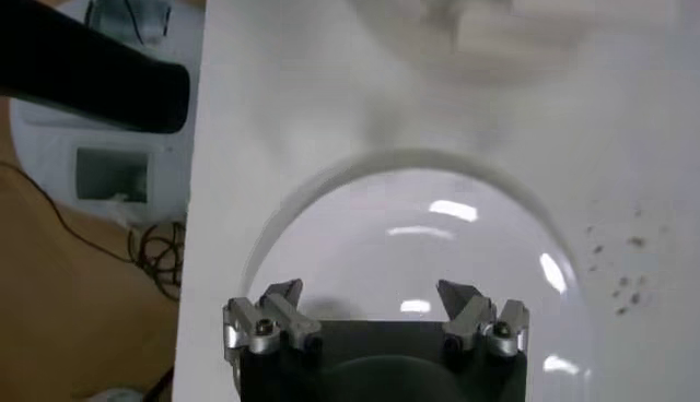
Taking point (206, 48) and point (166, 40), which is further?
point (166, 40)

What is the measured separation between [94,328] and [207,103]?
102.6cm

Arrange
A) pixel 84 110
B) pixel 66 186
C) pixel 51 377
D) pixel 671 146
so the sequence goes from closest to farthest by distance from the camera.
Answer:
pixel 671 146
pixel 84 110
pixel 66 186
pixel 51 377

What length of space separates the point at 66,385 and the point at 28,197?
21.81 inches

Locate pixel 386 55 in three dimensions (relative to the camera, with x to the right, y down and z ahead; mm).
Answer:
(33, -149, 360)

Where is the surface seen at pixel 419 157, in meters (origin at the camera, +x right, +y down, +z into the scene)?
(0.065, -0.044, 0.355)

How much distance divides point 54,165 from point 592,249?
107.3cm

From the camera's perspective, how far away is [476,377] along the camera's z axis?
0.133 meters

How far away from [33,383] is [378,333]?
135.7 cm

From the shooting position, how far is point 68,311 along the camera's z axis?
1029 mm

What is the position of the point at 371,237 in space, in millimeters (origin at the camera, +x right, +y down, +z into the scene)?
(16, 33, 341)

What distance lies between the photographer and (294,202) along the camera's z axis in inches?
13.69

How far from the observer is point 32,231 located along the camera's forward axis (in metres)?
1.023

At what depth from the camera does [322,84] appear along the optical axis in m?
0.356

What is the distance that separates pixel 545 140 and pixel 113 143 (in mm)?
897

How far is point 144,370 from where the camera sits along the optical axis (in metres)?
1.035

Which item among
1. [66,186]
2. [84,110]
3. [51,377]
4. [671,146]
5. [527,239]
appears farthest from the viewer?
[51,377]

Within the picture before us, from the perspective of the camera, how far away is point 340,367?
5.27 inches

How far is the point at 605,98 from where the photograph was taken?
365 mm

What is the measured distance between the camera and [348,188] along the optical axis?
0.325 metres

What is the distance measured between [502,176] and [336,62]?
0.201 m

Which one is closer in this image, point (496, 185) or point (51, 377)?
point (496, 185)

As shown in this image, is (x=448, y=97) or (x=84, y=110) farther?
(x=84, y=110)
